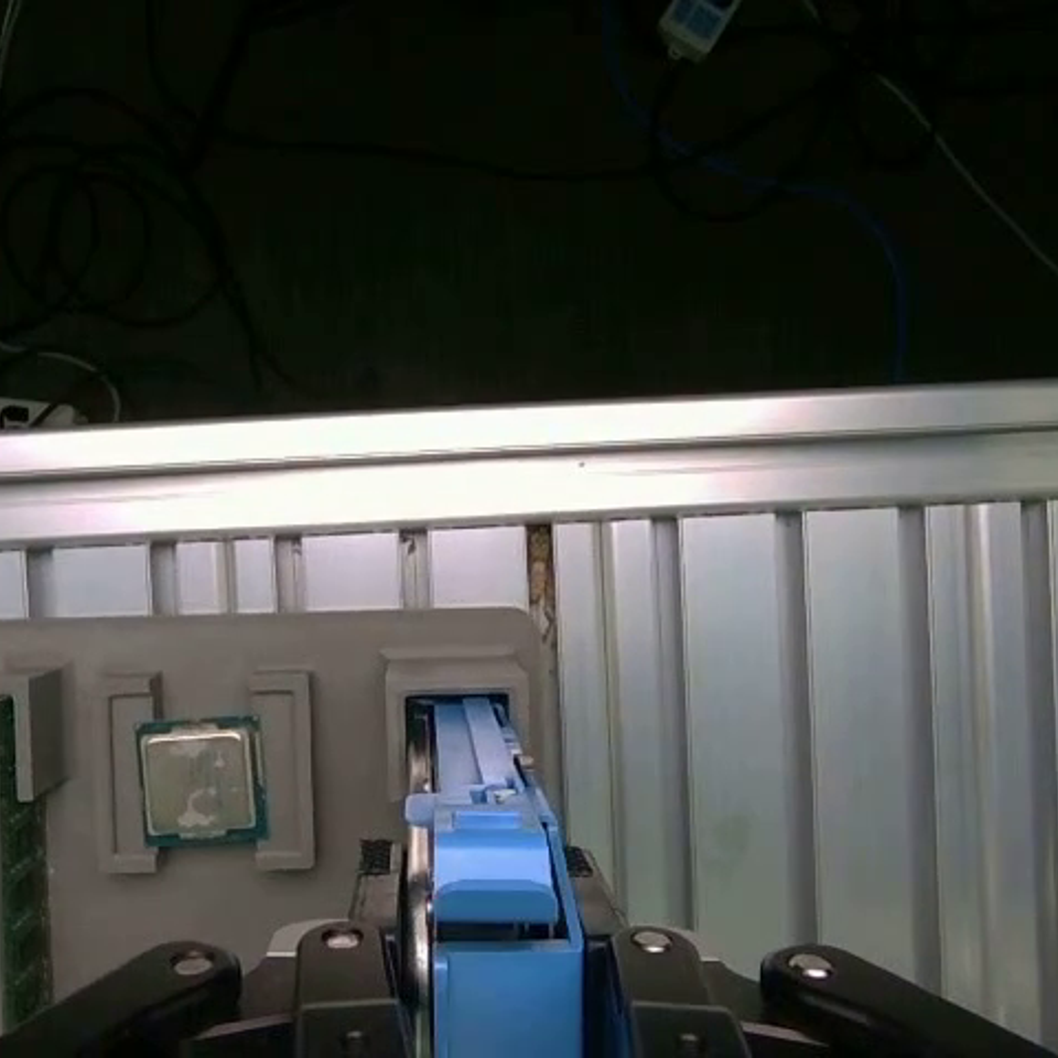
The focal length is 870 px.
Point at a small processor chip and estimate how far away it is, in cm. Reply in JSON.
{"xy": [201, 794], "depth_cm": 25.8}
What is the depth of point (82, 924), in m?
0.271
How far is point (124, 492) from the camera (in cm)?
27.7
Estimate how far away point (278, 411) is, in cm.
109.9
